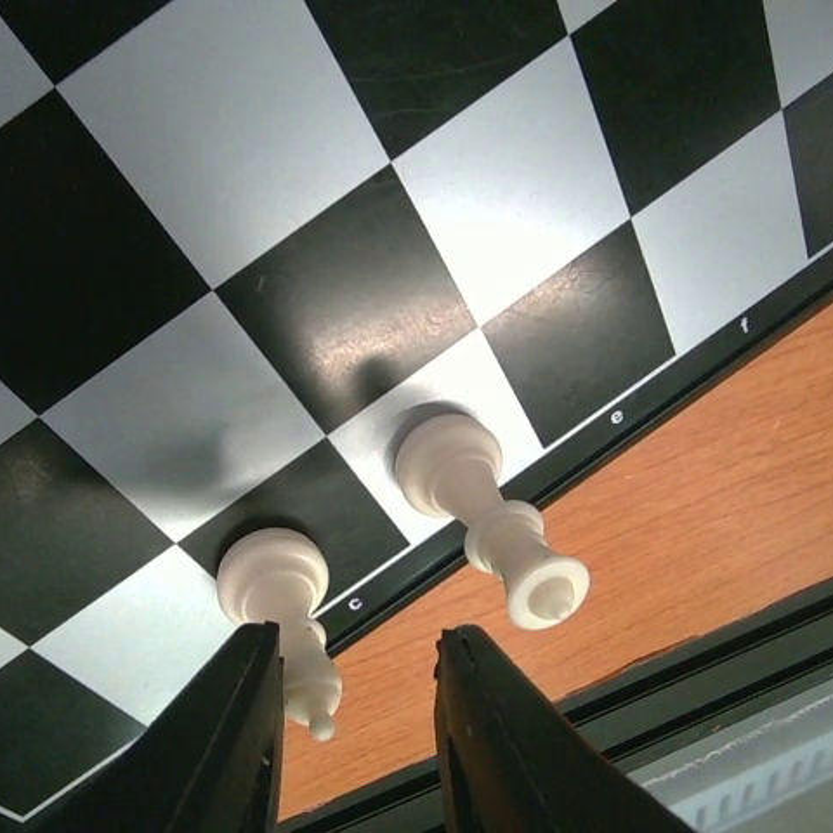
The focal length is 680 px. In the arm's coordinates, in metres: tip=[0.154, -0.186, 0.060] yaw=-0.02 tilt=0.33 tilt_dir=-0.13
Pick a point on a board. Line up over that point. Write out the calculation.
Board: at (151, 261)
Spot straight below the gripper: (314, 560)
Error right in the picture ≈ -0.019 m
Error up in the picture ≈ 0.052 m
Picture right, in the arm's axes = (cos(yaw), sin(yaw)) = (cos(-0.02), sin(-0.02)) = (1.000, -0.020)
Picture up, in the arm's axes = (-sin(yaw), cos(yaw)) = (0.020, 1.000)
Move = error right · picture right + error up · picture up = -0.019 · (1.000, -0.020) + 0.052 · (0.020, 1.000) = (-0.018, 0.052) m
Target = tip + move = (0.154, -0.186) + (-0.018, 0.052) = (0.136, -0.134) m
Length of the move = √((-0.018)² + 0.052²) = 0.055 m
Already lined up (within 0.02 m)? 0.055 ≥ 0.02, so no
